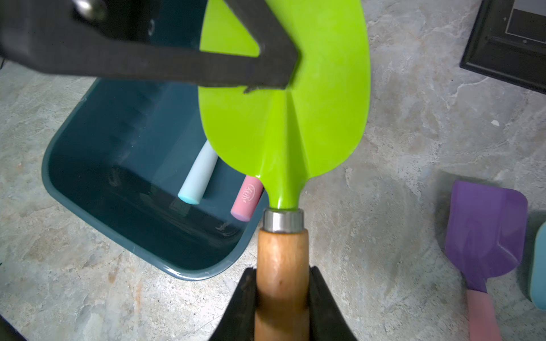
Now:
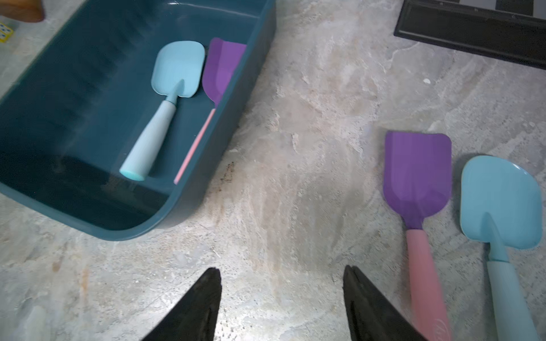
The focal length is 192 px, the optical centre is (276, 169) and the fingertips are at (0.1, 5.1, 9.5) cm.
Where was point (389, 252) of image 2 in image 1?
[446, 309]
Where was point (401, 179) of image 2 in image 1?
[466, 233]
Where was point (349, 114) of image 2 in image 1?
[407, 152]
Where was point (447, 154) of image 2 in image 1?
[521, 214]
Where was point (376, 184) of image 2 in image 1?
[434, 233]
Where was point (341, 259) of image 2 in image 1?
[395, 309]
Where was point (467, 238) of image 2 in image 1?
[534, 306]
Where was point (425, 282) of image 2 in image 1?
out of view
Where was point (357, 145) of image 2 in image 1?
[415, 187]
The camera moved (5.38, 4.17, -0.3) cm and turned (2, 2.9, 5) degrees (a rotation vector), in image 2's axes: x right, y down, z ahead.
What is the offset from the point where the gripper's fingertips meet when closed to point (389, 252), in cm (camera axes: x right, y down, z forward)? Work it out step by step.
Same point in image 1: (446, 309)
Lens distortion: small
Corrected for the turn = (446, 309) rotated by (-2, -2.9, -5) degrees = (445, 298)
Shift in x = 445 − 389 = 56 px
Pixels from centre = 445 − 276 = 169 px
Depth = (focal length × move right − pixels from centre × move ahead) ÷ shift = (192 × 5.38 − 169 × (-0.3)) ÷ 56 = (1032.96 − (-50.7)) ÷ 56 = 1083.66 ÷ 56 = 19.4 cm
Right of the camera ≈ 11.5 cm
Down from the camera ≈ 7.8 cm
From the fingertips = (right, down, depth) − fingertips = (11.5, 7.8, 19.4) − (0.1, 5.1, 9.5) = (11.4, 2.7, 9.9) cm
If I closed now, would that point be between the fingertips? no
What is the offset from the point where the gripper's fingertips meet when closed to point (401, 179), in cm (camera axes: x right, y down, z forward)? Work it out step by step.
Same point in image 1: (466, 233)
Lens distortion: small
Corrected for the turn = (466, 233) rotated by (-2, -2.9, -5) degrees = (454, 221)
Shift in x = 454 − 401 = 53 px
Pixels from centre = 454 − 276 = 178 px
Depth = (focal length × move right − pixels from centre × move ahead) ÷ shift = (192 × 5.38 − 178 × (-0.3)) ÷ 53 = (1032.96 − (-53.4)) ÷ 53 = 1086.36 ÷ 53 = 20.5 cm
Right of the camera = (x − centre x) × depth ÷ focal length = (401 − 276) × 20.5 ÷ 192 = 13.3 cm
Down from the camera = (y − centre y) × depth ÷ focal length = (179 − 169) × 20.5 ÷ 192 = 1.1 cm
From the fingertips = (right, down, depth) − fingertips = (13.3, 1.1, 20.5) − (0.1, 5.1, 9.5) = (13.2, -4.0, 11.0) cm
If I closed now, would that point be between the fingertips? no
